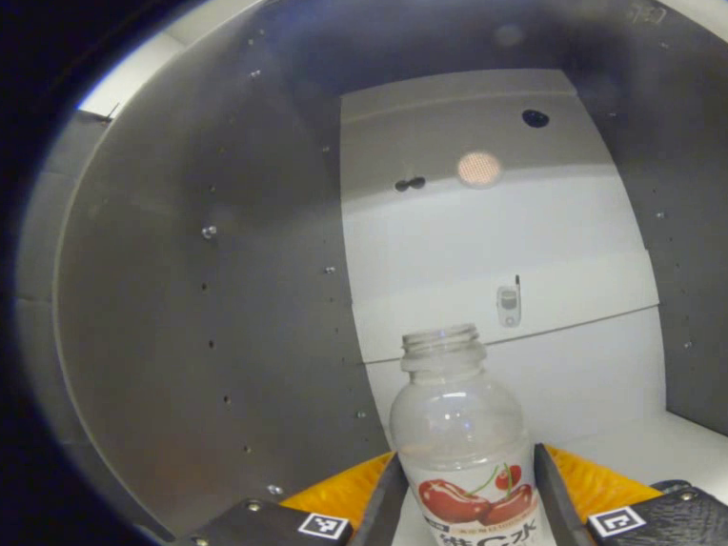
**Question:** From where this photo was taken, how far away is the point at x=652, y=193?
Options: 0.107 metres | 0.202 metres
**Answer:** 0.202 metres

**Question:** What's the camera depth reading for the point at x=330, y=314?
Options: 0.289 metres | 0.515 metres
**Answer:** 0.289 metres

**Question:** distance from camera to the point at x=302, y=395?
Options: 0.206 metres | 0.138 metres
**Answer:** 0.206 metres

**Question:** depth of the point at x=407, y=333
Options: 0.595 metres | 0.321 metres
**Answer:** 0.321 metres

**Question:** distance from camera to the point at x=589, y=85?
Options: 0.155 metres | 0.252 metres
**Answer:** 0.252 metres

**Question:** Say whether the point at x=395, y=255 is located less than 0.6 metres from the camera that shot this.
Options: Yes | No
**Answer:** Yes

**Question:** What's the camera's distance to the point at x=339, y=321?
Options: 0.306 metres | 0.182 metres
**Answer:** 0.306 metres

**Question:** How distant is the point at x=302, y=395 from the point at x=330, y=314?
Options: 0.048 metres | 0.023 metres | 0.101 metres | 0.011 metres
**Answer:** 0.101 metres

